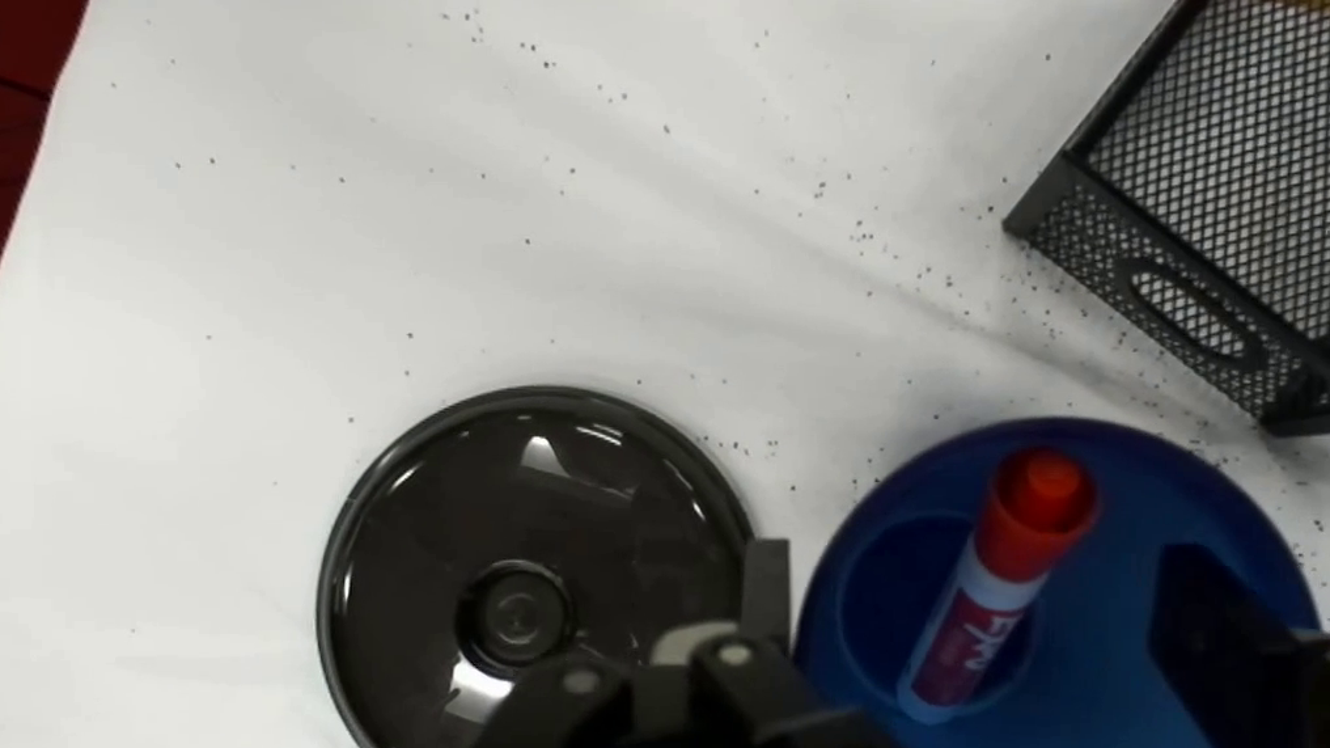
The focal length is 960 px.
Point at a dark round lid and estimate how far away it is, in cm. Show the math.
Position in the image: (414, 591)
Edge pixels: (323, 670), (697, 448)
Apparent size = √((697 - 323)² + (670 - 448)²) = 435 px
Actual size ≈ 11.6 cm
Distance from the camera = focal length × actual size / apparent size = 960 × 11.6 / 435 = 25.6 cm
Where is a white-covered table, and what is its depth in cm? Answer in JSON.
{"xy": [206, 485], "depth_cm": 26.5}
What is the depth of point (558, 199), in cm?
26.6
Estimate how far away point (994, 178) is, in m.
0.269
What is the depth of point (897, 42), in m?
0.268
